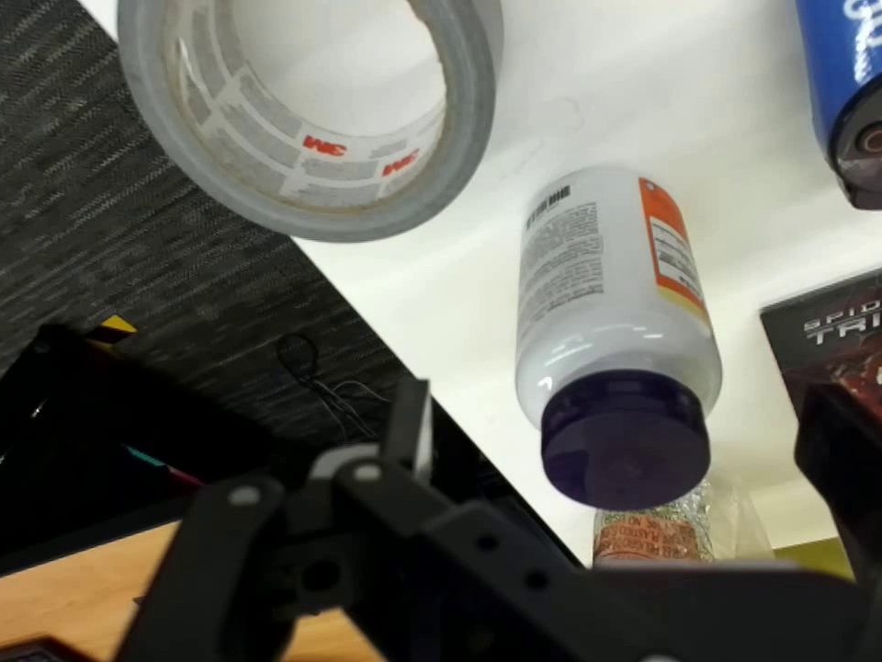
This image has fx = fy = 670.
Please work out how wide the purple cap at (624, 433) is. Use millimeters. I'd put it at 44 millimeters.
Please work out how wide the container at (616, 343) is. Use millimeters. I'd put it at 57 millimeters.
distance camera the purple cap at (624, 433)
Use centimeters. Somewhere near 17.9 centimeters.
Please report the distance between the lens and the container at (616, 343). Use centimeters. 18.4 centimeters or so.
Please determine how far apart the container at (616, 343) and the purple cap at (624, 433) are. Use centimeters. approx 2.4 centimeters
